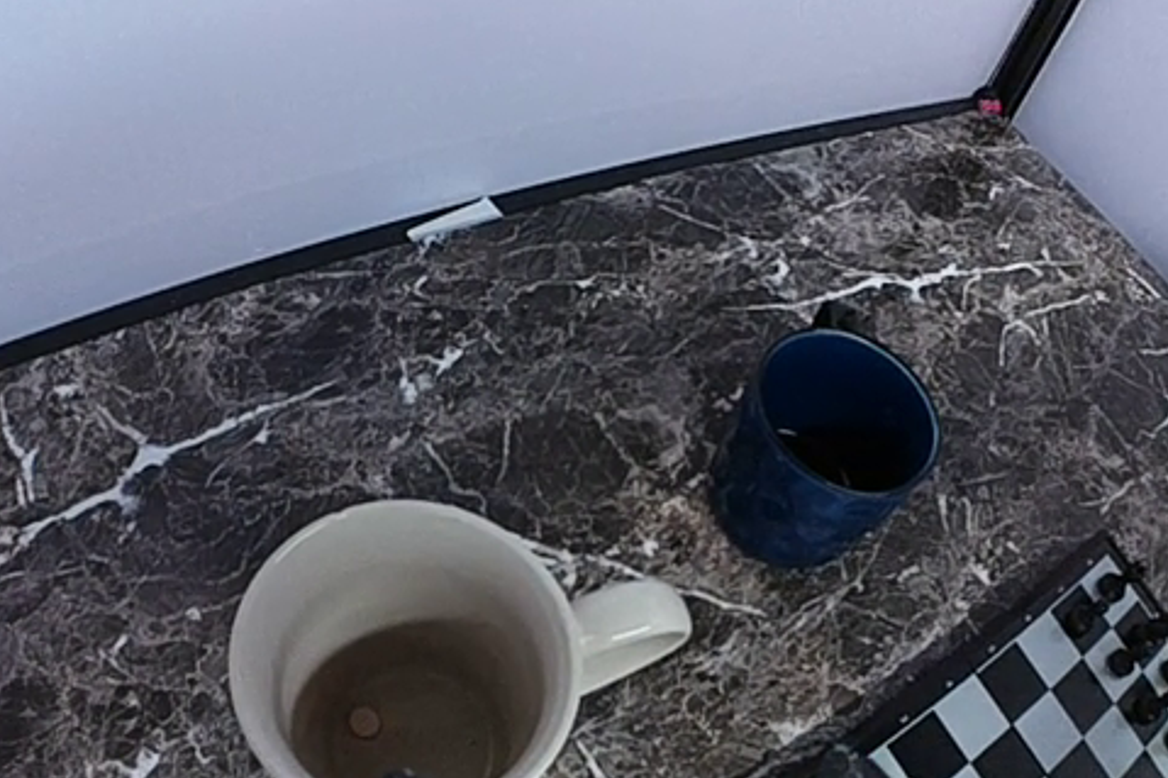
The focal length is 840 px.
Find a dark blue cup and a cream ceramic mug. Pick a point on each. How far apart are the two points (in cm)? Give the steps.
Dark blue cup: pixel (835, 437), depth ~ 41.2 cm
Cream ceramic mug: pixel (379, 571), depth ~ 24.9 cm
Gap in the image plane ~ 18.7 cm
Depth gap = 41.2 - 24.9 = 16.3 cm
Straight-line distance = sqrt(gap in the image plane**2 + depth gap**2) = sqrt(18.7**2 + 16.3**2) = 24.8 cm
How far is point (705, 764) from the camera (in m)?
0.33
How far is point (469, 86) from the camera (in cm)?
45.4
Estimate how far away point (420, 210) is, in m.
0.51
